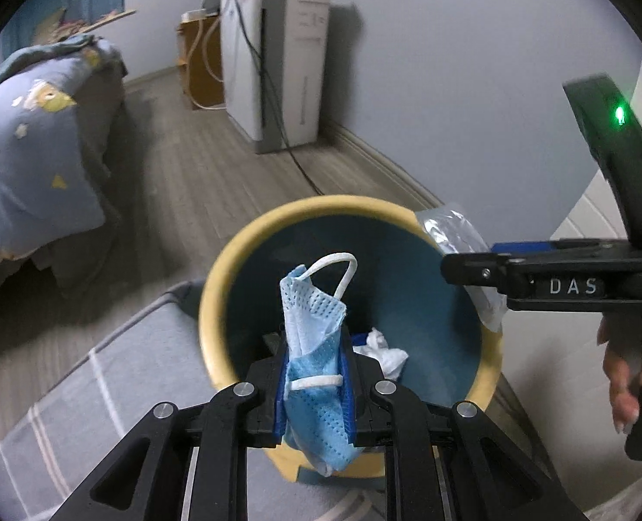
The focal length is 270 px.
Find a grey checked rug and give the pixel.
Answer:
(79, 397)

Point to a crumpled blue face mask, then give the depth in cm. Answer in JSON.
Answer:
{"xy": [313, 332], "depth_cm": 10.5}

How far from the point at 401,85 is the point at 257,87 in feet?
1.314

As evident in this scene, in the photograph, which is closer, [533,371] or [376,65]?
[533,371]

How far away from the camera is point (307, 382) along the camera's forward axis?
0.087 metres

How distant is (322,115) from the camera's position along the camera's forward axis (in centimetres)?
88.4

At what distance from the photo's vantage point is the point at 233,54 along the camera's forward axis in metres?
0.652

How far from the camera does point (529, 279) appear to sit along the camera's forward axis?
8.2 centimetres

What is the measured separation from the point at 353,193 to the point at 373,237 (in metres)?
0.450

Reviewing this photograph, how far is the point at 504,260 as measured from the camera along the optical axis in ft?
0.347

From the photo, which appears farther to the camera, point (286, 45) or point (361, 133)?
point (361, 133)

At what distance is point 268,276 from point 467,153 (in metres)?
0.507

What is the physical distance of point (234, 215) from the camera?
24.80 inches

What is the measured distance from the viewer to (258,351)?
295mm

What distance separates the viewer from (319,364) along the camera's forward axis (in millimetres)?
98

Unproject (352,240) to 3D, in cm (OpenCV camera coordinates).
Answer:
(3.6, -2.4, 30.7)

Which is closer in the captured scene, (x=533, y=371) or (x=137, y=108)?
(x=533, y=371)

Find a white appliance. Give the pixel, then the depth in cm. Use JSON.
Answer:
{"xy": [283, 64], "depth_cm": 61.0}

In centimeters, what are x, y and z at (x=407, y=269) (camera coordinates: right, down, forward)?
(10.4, 1.0, 31.0)

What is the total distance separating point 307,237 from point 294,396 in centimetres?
21.0

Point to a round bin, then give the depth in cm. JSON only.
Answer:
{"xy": [214, 298], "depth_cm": 19.3}
